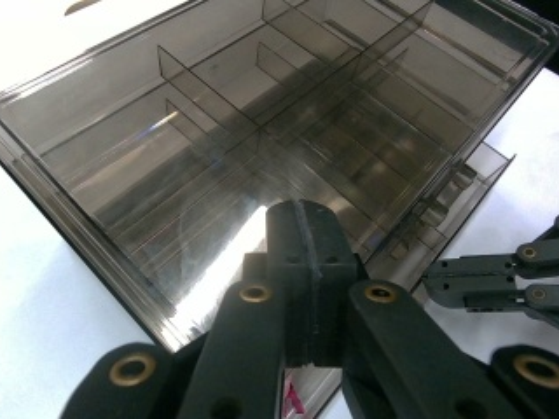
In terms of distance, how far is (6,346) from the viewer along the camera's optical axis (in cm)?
17.7

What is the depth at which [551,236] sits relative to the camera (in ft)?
0.63

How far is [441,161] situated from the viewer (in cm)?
14.6

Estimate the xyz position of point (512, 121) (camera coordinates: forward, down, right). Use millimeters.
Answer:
(313, -71, 188)

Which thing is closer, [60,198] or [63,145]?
[60,198]

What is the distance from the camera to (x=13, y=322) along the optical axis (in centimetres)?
18.2

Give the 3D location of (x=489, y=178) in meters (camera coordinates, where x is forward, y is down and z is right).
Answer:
(0.279, -0.022, 0.151)

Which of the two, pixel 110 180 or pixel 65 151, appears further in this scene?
pixel 110 180

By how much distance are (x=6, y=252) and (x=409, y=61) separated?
259 millimetres

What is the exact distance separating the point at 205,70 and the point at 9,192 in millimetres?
136

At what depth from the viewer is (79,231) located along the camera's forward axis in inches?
4.23

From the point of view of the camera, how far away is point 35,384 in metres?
0.17

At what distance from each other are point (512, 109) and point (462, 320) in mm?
196

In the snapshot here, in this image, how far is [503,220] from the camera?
264 mm

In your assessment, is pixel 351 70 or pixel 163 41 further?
pixel 351 70

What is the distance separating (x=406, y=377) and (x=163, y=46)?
6.64 inches

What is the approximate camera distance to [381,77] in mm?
234
